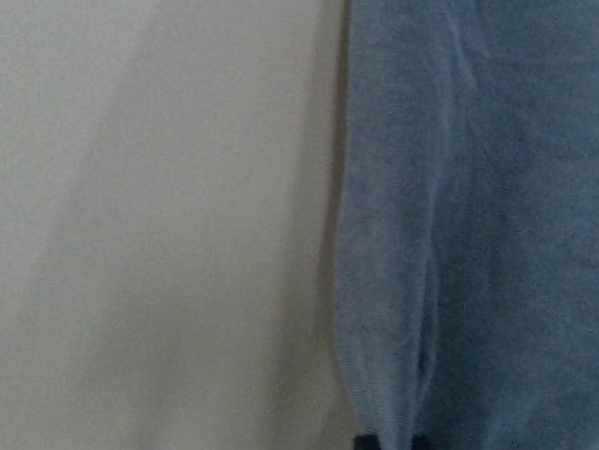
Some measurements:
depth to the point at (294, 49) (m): 0.194
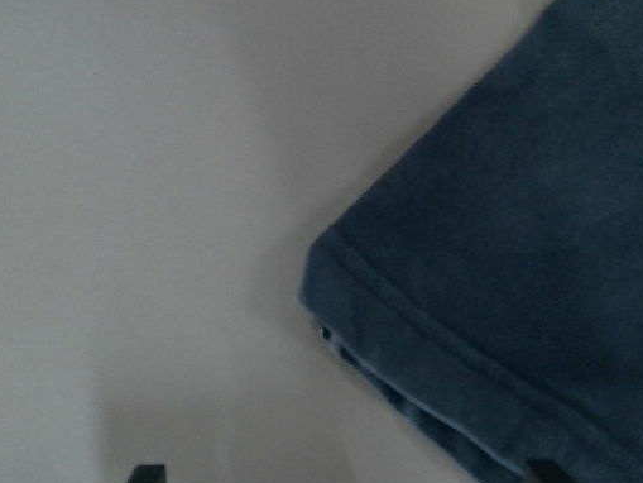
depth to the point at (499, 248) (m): 0.212
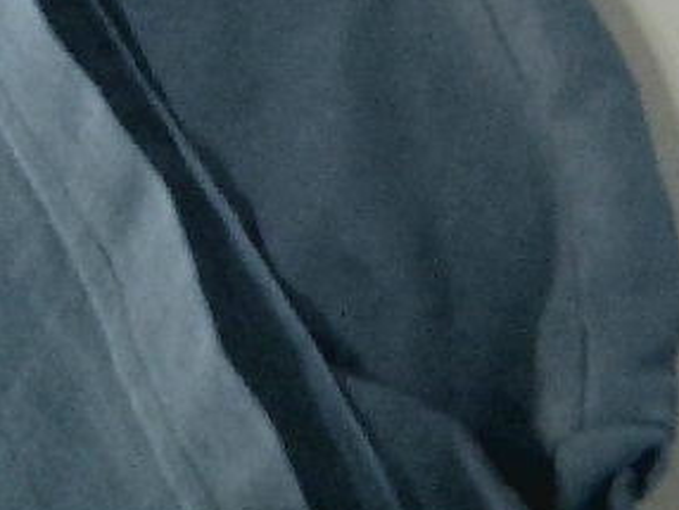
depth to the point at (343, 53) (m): 0.177
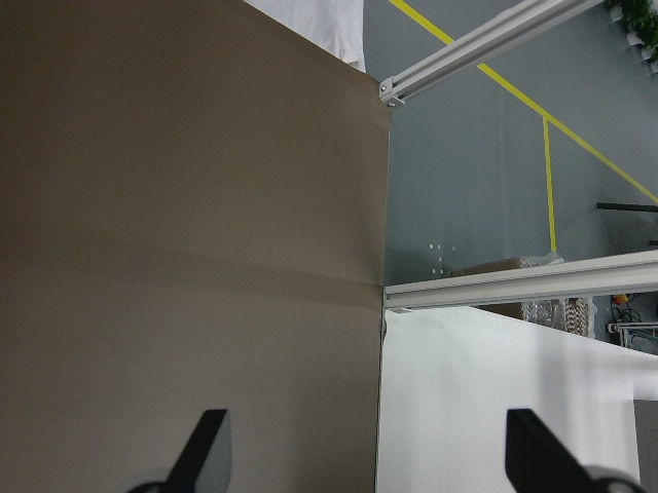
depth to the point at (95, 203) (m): 0.436
